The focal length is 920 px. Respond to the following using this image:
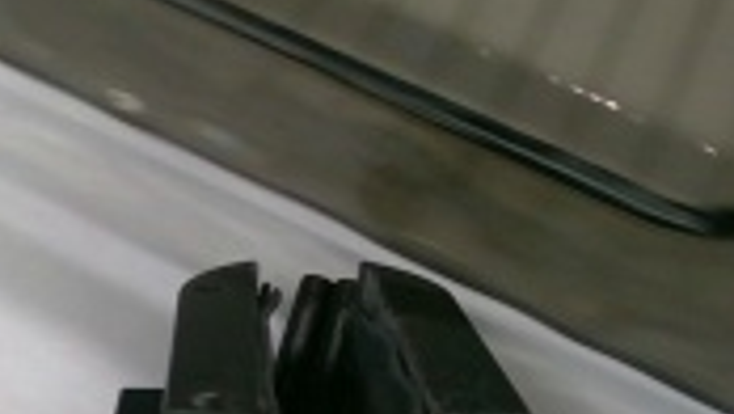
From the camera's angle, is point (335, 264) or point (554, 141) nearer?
point (554, 141)

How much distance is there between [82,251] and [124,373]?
1.8 cm

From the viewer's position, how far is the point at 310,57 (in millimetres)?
97

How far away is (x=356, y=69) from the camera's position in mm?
96

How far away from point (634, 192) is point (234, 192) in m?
0.05

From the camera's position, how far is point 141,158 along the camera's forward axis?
123 mm

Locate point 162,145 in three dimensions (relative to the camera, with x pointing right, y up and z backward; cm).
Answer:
(-2.8, 0.8, -12.4)

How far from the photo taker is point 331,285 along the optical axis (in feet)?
0.38

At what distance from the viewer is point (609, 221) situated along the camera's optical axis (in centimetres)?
9.7

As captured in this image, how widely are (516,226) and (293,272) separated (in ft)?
0.10

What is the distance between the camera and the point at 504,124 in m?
0.09

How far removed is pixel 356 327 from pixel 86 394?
0.124ft

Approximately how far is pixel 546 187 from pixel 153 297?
0.162ft

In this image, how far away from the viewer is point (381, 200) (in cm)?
11.3

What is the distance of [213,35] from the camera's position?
10.0 cm

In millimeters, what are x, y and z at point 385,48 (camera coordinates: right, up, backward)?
(1, 15, -93)

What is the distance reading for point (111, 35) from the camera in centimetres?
10.8

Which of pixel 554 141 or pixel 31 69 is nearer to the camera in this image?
pixel 554 141

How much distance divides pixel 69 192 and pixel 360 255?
4.0cm

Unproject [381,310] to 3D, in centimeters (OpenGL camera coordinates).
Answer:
(0.1, -1.0, -8.5)
